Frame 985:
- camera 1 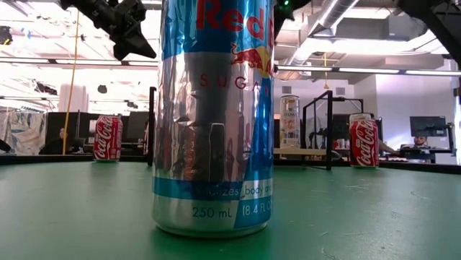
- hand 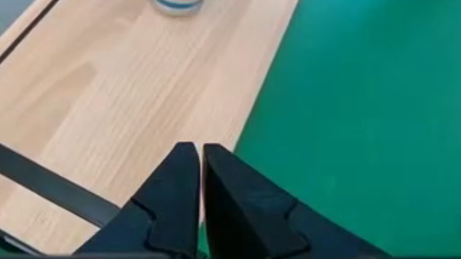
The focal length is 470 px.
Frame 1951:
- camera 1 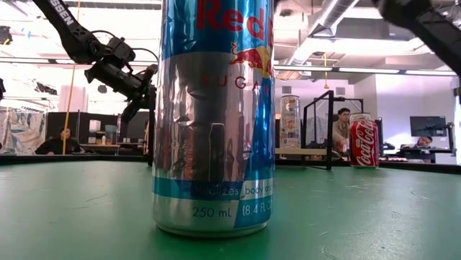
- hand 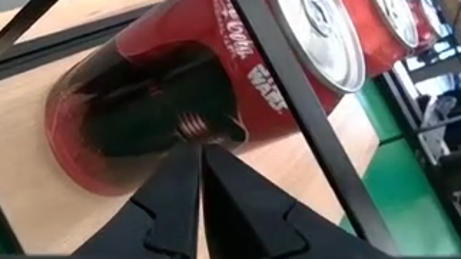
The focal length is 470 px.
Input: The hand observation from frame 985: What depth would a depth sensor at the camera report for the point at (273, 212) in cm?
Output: 7.4 cm.
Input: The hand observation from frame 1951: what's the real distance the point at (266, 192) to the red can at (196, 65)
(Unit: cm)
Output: 7.6 cm.
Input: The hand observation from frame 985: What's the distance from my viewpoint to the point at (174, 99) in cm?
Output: 37.9 cm.
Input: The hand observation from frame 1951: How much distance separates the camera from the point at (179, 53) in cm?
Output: 15.2 cm.
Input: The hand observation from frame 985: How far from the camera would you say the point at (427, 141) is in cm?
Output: 48.6 cm.
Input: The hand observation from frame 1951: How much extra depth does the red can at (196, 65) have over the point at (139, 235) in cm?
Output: 8.5 cm.
